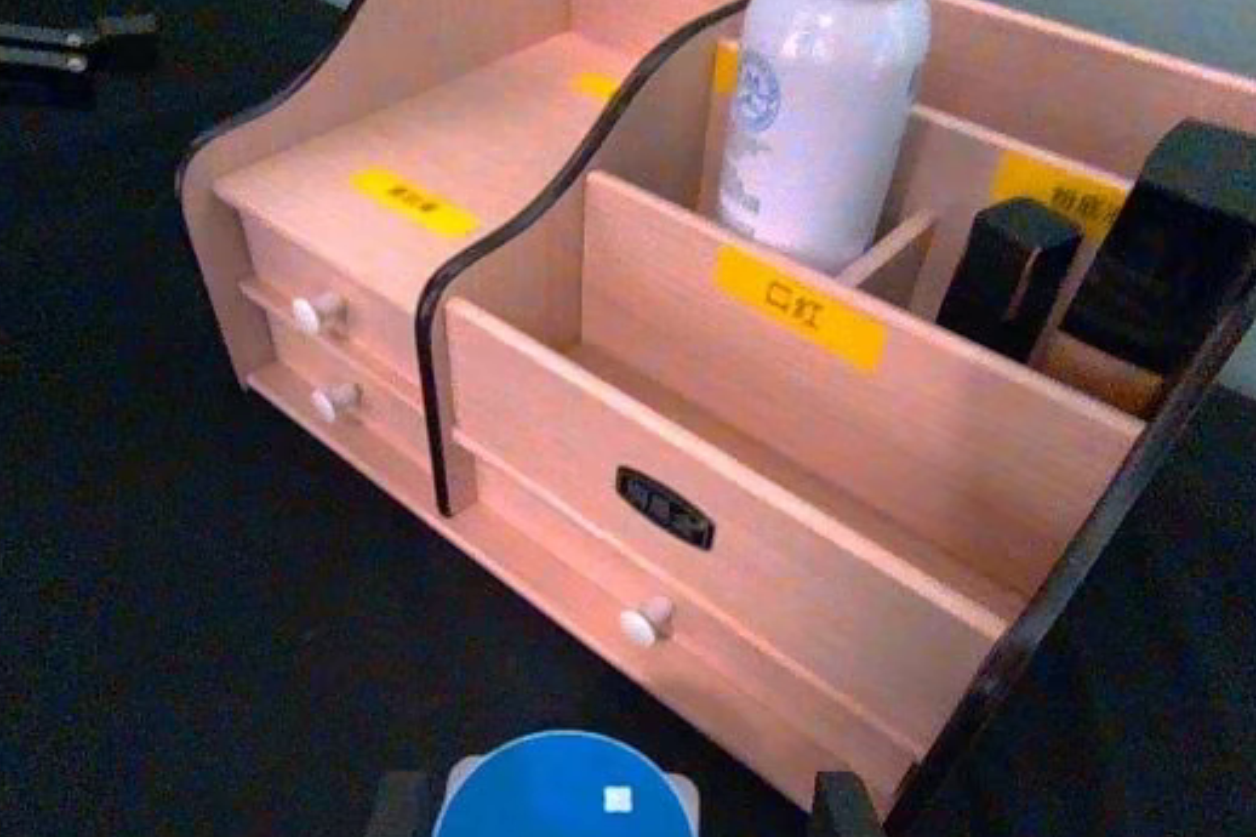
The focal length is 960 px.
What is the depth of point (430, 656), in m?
0.286
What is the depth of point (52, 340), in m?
0.383
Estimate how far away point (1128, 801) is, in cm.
25.6
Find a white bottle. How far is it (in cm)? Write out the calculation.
Pixel: (837, 25)
Opposite edges: (739, 72), (912, 99)
Apparent size = √((912 − 739)² + (99 − 72)²) = 175 px
Real size ≈ 4.1 cm
Depth = focal length × real size ÷ apparent size = 960 × 4.1 ÷ 175 = 22.5 cm
